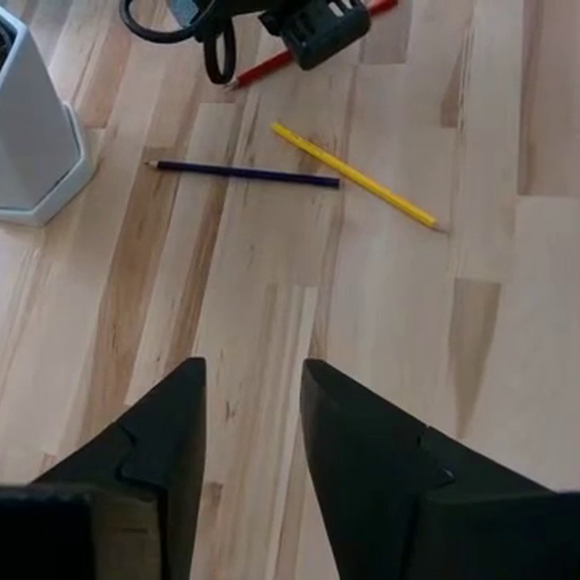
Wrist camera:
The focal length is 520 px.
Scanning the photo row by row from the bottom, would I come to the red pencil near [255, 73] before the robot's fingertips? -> No.
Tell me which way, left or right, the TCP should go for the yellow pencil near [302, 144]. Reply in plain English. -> Right!
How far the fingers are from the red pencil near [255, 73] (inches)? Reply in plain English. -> The fingertips are 16.8 in from the red pencil near [255, 73].
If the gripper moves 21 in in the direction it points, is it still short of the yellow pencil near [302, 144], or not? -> No
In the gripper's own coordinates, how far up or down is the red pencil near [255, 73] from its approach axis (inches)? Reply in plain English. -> The gripper's vertical error to the red pencil near [255, 73], expressed in its own frame, is 3.3 in up.
